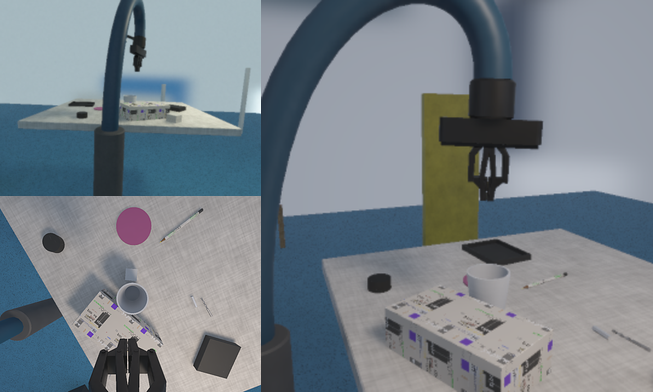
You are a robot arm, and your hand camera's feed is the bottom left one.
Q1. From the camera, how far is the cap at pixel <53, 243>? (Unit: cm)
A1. roughly 31.1 cm

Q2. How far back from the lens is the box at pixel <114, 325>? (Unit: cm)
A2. roughly 30.0 cm

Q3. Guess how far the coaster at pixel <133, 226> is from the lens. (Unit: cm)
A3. roughly 32.0 cm

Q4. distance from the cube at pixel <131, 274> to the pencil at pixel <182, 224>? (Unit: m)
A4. roughly 0.178 m

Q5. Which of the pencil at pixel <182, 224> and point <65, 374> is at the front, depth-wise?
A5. the pencil at pixel <182, 224>

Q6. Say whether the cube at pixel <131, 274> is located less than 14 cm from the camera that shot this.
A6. no

